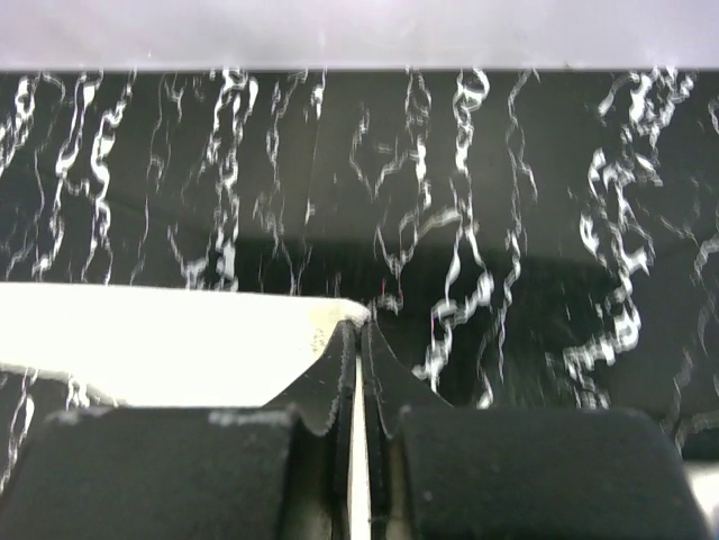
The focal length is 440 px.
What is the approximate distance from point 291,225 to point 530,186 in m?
0.200

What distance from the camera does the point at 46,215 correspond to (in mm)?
429

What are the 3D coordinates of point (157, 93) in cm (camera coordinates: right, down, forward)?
(-20.0, -17.5, 42.3)

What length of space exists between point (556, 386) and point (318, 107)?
30.3 cm

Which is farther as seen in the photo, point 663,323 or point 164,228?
point 164,228

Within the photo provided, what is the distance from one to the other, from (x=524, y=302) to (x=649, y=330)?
9.1 cm

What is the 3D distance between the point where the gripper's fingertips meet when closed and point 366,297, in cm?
21.2

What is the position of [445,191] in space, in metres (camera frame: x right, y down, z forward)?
(0.067, -0.068, 0.360)

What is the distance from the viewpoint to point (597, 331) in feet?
1.072

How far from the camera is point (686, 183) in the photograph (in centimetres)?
32.8

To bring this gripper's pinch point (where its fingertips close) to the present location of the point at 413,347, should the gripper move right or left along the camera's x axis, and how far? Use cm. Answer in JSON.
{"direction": "right", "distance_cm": 4.1}

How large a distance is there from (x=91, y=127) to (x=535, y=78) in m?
0.418

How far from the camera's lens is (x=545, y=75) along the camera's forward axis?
1.171 ft

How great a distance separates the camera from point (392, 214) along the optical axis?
14.40 inches

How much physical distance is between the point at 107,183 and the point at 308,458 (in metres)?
0.459

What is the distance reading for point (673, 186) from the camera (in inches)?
12.96

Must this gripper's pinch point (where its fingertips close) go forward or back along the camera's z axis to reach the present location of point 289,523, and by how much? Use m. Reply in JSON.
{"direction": "back", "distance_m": 0.111}

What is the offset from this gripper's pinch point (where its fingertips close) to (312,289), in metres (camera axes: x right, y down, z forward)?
(-0.041, -0.007, 0.221)

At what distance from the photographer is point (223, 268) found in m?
0.388

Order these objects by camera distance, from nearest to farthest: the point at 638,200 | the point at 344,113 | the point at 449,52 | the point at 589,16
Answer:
the point at 589,16, the point at 638,200, the point at 449,52, the point at 344,113

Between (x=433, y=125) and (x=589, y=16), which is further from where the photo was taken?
(x=433, y=125)

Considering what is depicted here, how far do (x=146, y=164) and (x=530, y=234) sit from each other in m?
0.352

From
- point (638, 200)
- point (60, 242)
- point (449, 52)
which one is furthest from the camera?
point (60, 242)

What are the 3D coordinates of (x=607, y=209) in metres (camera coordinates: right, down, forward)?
(0.187, -0.050, 0.336)

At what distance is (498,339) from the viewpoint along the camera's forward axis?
13.34 inches

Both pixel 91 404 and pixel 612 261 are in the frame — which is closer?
pixel 612 261

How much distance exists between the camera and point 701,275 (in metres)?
0.319
